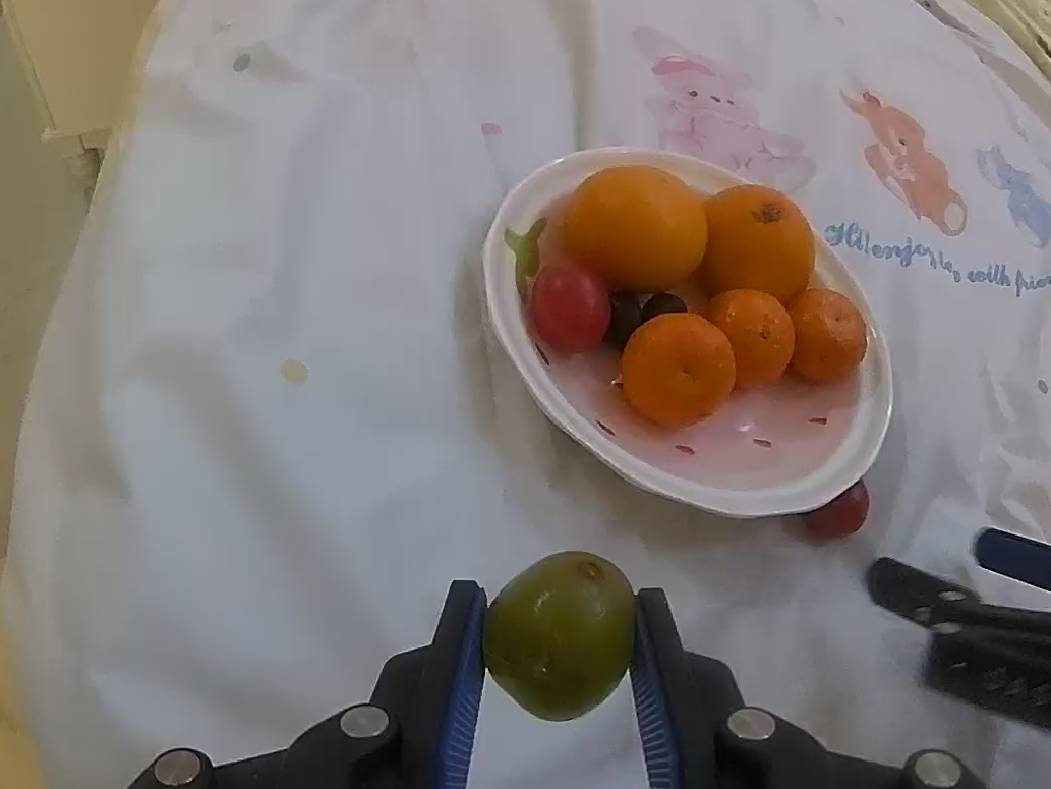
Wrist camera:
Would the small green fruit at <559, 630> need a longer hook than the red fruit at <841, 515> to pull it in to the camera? no
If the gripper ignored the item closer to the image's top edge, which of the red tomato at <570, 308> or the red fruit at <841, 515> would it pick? the red fruit
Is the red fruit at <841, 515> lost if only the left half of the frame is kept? yes
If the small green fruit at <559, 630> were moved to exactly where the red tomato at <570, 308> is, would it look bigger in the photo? no
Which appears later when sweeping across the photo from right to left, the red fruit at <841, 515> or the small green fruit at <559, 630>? the small green fruit
